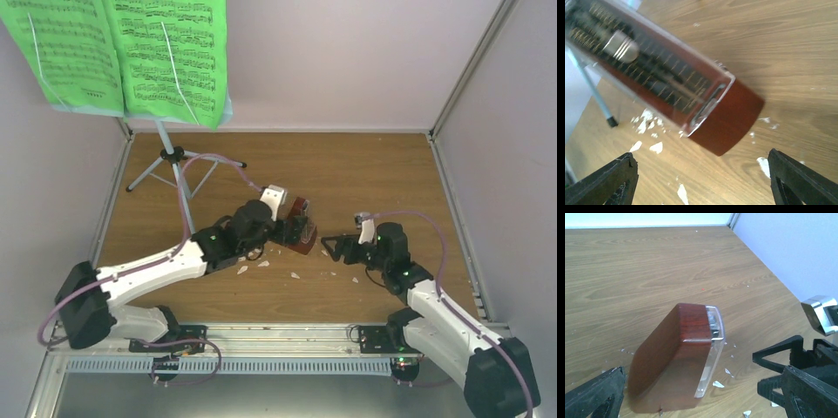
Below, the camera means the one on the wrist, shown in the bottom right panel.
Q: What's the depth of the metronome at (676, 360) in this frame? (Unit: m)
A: Roughly 0.134 m.
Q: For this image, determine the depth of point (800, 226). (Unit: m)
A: Around 0.526 m.
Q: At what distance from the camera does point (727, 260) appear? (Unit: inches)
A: It's about 21.6 in away.
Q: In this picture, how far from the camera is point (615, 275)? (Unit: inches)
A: I'd say 14.8 in.
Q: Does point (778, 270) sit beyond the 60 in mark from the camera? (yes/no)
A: no
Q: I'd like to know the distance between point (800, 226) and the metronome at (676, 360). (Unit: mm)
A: Around 610 mm, point to point.
